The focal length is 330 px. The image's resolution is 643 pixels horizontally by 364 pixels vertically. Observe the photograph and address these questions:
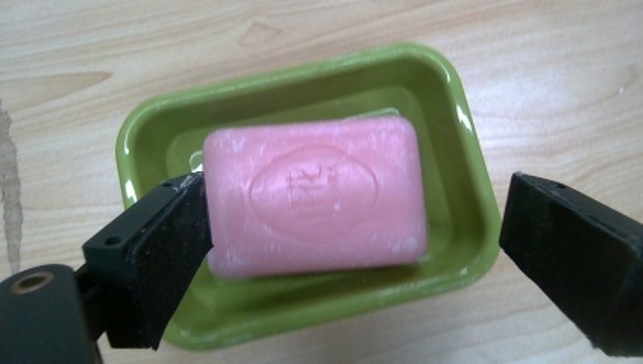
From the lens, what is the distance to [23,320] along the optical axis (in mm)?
51

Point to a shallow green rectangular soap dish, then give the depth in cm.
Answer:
(463, 137), 11.8 cm

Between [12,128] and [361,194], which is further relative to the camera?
[12,128]

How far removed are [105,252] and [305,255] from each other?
2.29 inches

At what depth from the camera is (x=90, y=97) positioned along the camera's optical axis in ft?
0.513

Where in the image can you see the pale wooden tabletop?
[546, 61]

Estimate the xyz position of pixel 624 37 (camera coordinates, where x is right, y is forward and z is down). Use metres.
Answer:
(0.150, 0.163, -0.072)

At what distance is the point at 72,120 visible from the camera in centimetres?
15.5

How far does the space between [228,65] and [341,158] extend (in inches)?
3.42

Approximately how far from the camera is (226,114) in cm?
13.0

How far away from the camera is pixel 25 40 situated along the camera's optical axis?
160mm

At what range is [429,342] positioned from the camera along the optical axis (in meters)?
0.145

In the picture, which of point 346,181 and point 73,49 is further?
point 73,49

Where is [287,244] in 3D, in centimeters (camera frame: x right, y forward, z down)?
(-1.1, 10.5, 2.0)

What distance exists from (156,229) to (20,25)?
169 millimetres

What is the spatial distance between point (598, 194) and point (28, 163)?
0.875 feet

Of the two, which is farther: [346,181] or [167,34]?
[167,34]

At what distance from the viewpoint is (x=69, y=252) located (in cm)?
14.7

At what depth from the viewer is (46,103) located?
15.6 cm
